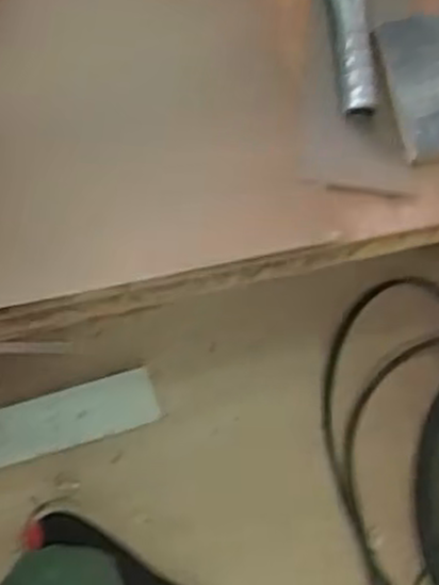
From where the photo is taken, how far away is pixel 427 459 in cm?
92.5

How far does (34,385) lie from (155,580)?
232mm

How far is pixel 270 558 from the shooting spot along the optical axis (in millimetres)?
898

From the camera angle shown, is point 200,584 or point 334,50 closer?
point 334,50

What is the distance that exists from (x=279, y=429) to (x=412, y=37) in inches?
17.94

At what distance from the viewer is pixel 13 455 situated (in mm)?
880

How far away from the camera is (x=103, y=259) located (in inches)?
22.89

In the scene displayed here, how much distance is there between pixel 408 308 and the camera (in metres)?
0.947

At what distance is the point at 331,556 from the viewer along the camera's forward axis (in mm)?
909

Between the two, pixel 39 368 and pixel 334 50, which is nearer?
pixel 334 50

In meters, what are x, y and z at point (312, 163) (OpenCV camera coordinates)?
(0.070, -0.097, 0.614)

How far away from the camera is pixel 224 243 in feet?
1.937

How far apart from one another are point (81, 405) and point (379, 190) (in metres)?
0.424

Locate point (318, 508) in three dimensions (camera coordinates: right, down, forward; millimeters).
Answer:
(102, 225, 913)

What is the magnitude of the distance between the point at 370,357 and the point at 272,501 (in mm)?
189

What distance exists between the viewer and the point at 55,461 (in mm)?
901

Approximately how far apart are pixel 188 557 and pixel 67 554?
171 mm

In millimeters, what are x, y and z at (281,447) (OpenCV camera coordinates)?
(65, 163, 918)

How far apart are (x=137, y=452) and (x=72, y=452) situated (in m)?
0.070

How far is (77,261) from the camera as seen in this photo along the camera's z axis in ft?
1.898
